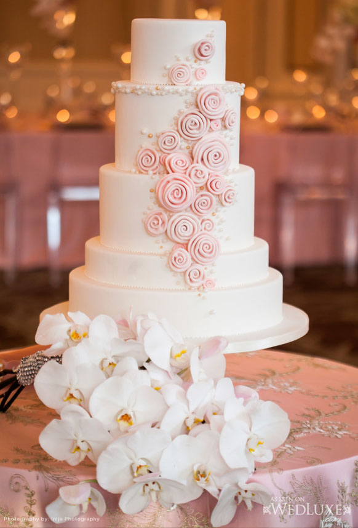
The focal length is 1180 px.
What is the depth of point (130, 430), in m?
1.60
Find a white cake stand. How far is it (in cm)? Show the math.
Location: (252, 338)
Edges: (40, 316), (306, 333)
Size in pixels = sqrt((306 - 40)**2 + (333 - 316)**2) = 267 px
True size ~ 44.7 cm
Distance from the camera = focal length * true size / size in pixels = 1180 * 44.7 / 267 = 197.6 cm
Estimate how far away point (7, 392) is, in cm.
188.7
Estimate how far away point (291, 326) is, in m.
2.03
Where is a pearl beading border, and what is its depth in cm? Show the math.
Location: (171, 88)
Edges: (112, 88), (243, 88)
Size in pixels = 243 - 112 = 131 px
True size ~ 21.8 cm
Distance from the camera = focal length * true size / size in pixels = 1180 * 21.8 / 131 = 196.4 cm
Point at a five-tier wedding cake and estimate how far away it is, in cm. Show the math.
Location: (180, 196)
Edges: (168, 21), (190, 336)
Size in pixels = sqrt((190 - 168)**2 + (336 - 21)**2) = 316 px
True size ~ 52.4 cm
Distance from the camera = focal length * true size / size in pixels = 1180 * 52.4 / 316 = 195.7 cm
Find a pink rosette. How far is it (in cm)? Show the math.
Location: (175, 192)
Edges: (155, 189), (194, 194)
Size in pixels = sqrt((194 - 155)**2 + (194 - 189)**2) = 39 px
True size ~ 6.3 cm
Distance from the camera = focal length * true size / size in pixels = 1180 * 6.3 / 39 = 190.6 cm
